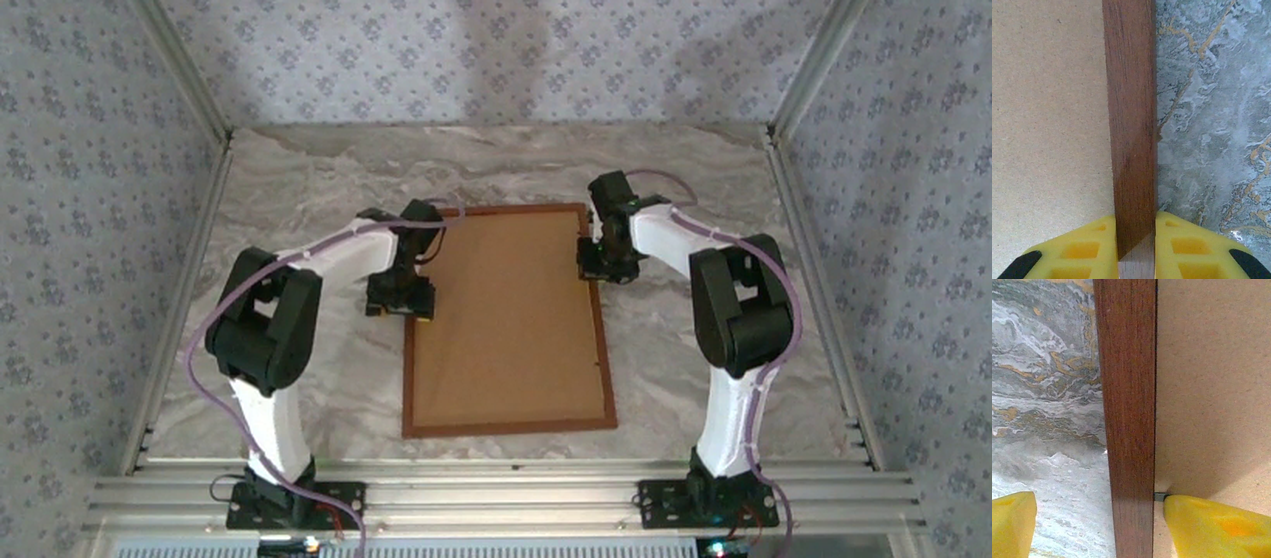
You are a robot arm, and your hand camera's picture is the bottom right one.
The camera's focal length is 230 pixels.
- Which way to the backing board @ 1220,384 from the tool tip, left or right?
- Right.
